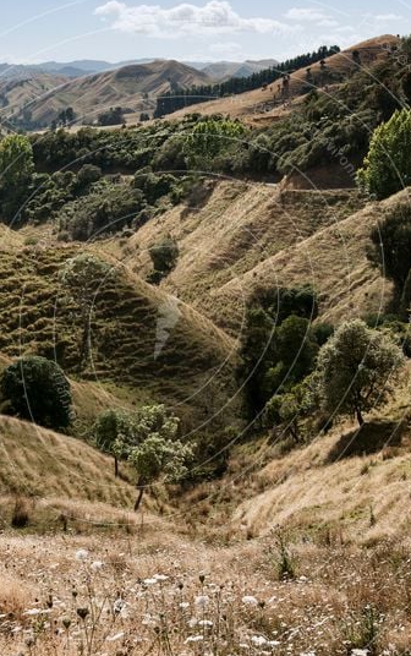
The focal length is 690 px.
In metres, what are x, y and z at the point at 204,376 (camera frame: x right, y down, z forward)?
(-0.08, 4.64, 65.84)

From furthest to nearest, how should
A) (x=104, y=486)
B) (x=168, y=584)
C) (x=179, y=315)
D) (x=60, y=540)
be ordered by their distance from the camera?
(x=179, y=315) → (x=104, y=486) → (x=60, y=540) → (x=168, y=584)

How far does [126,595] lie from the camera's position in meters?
9.51

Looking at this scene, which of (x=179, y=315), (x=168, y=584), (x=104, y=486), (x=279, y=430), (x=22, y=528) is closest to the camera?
(x=168, y=584)

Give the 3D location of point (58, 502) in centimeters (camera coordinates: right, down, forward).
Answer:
(-660, 782, 3039)

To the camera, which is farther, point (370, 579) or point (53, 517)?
point (53, 517)

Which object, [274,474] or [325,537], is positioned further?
[274,474]

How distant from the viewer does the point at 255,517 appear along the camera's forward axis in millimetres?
35527

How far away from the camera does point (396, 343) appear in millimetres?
53661

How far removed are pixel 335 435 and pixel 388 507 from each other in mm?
23731

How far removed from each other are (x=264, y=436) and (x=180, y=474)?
49.9 feet

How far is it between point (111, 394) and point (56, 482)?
76.8 feet

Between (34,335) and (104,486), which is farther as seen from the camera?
(34,335)

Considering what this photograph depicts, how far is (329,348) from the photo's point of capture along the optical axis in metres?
47.6

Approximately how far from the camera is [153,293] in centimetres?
7422

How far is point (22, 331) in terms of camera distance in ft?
207

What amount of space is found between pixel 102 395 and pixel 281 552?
1798 inches

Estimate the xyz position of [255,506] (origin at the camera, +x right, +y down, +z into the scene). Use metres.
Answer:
(2.82, 10.20, 39.41)

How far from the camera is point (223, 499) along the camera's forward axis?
4606 cm

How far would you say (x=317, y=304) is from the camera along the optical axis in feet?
262

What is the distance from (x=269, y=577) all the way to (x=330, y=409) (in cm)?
3457

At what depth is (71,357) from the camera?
207 ft

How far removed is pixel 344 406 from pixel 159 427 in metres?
14.8
